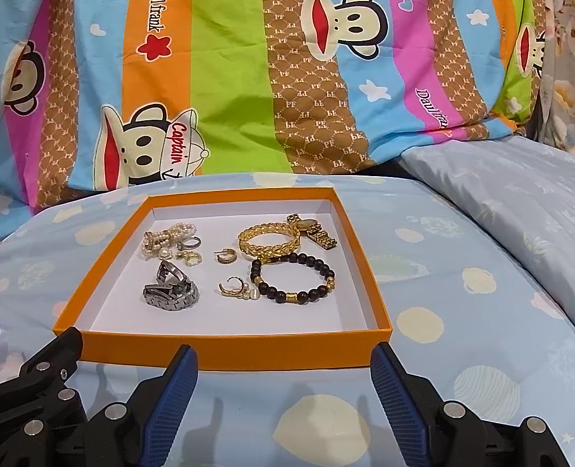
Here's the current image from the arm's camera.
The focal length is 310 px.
larger camera distance pixel (482, 55) or the orange box at (233, 349): pixel (482, 55)
distance camera to the blue bed cover at (455, 297): 216 millimeters
nearest to cam (pixel (336, 23)|the silver watch at (172, 292)): the silver watch at (172, 292)
pixel (476, 329) camera range: 185 millimeters
depth at pixel (498, 296): 214 millimeters
pixel (55, 216) depth (from camera): 368 millimeters
